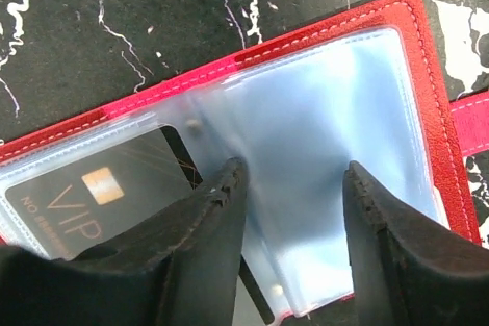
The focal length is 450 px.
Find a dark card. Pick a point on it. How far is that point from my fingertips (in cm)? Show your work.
Where the fingertips would meet: pixel (292, 169), depth ~ 14.9 cm
Dark card: pixel (79, 204), depth ~ 13.4 cm
Ahead = object depth - fingertip depth = 13.4 - 14.9 = -1.5 cm
Right of the fingertips ~ -6.4 cm
Down from the fingertips ~ 0.9 cm
Total distance = sqrt(ahead**2 + right**2 + down**2) = sqrt((-1.5)**2 + (-6.4)**2 + 0.9**2) = 6.6 cm
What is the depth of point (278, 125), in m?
0.140
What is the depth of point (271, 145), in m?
0.142
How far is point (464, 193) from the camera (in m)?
0.159
